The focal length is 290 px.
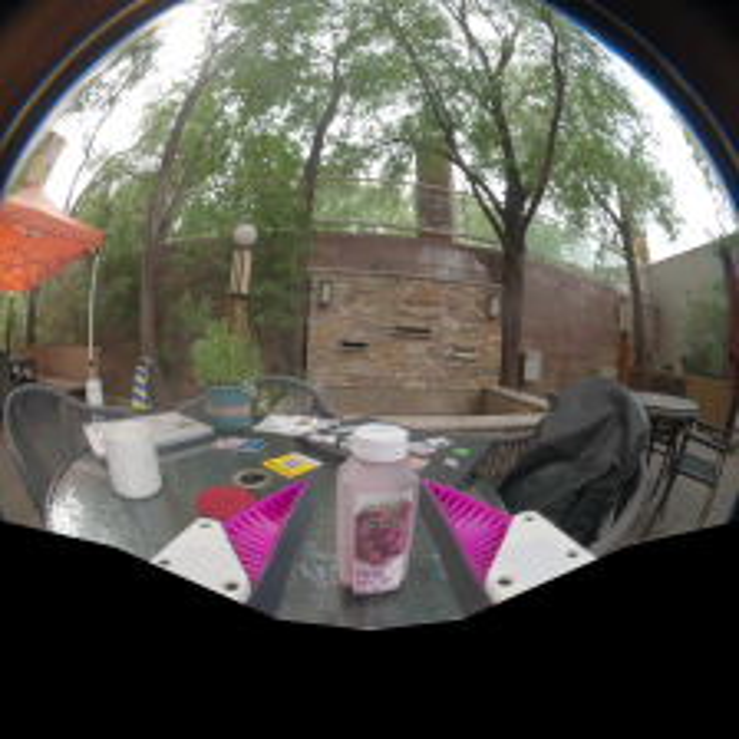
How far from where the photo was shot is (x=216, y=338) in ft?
2.143

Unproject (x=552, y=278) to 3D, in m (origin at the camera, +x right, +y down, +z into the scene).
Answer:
(2.724, -1.339, 3.551)

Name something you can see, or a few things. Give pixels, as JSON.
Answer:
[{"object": "glass table", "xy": [315, 569]}]

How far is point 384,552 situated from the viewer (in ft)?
0.587

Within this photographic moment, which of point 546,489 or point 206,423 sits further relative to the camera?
point 206,423

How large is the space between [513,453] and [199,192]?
3766mm

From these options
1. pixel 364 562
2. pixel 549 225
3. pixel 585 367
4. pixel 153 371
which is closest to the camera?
pixel 364 562

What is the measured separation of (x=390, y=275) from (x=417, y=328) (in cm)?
70.7

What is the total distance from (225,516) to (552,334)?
4.484m

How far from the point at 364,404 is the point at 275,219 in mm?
2357

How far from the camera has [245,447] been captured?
55.1 centimetres

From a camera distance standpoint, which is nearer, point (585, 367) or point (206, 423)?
point (206, 423)

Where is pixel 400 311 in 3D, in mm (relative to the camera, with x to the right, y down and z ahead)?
(349, -666, 3367)

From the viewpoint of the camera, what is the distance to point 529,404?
8.184ft

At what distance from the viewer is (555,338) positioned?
12.063 feet

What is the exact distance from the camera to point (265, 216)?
8.720ft

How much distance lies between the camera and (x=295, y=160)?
2629 mm

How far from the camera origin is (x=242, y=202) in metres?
2.582
